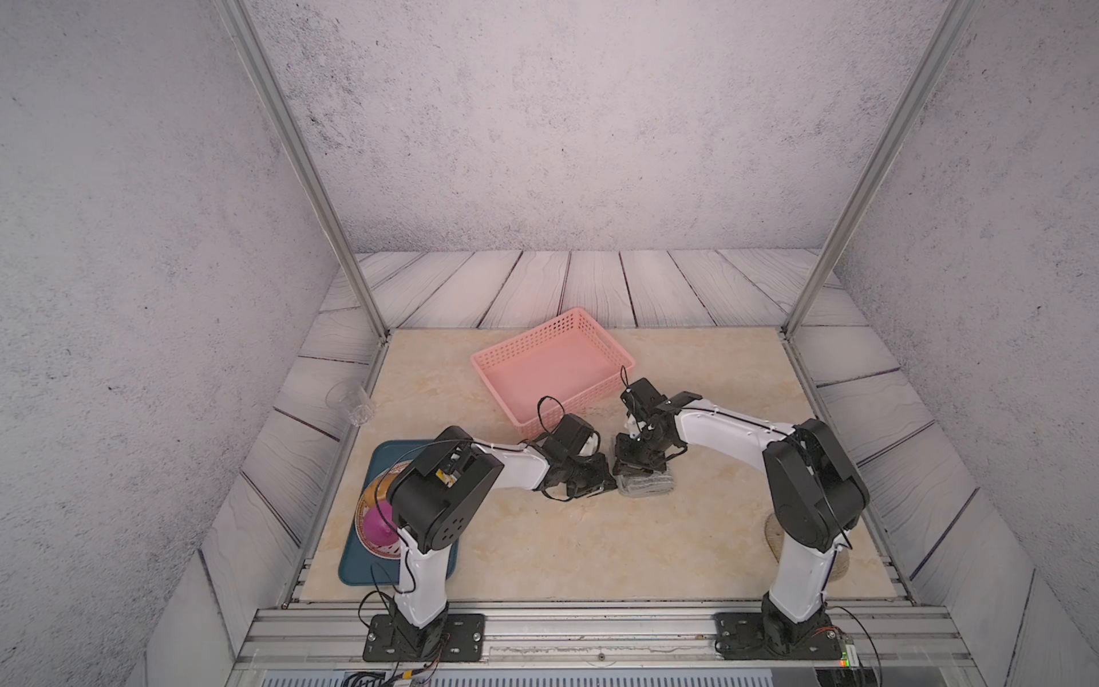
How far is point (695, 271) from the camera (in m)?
1.127
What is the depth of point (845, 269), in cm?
104.1
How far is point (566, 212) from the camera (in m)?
1.005
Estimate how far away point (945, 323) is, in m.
0.769
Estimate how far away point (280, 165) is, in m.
0.850
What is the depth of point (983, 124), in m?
0.695
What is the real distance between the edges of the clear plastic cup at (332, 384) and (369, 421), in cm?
11.9
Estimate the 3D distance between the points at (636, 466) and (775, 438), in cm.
33.6
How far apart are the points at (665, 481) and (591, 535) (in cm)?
18.7
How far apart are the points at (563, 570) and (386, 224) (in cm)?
86.0
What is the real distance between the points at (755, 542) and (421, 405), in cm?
80.6
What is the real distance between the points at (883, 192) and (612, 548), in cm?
93.0
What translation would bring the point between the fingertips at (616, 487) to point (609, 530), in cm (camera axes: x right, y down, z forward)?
-1.9, 7.2, -5.2
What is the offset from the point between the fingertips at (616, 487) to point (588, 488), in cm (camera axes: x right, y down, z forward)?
-6.4, -2.0, -7.6
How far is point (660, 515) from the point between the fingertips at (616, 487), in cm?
10.5
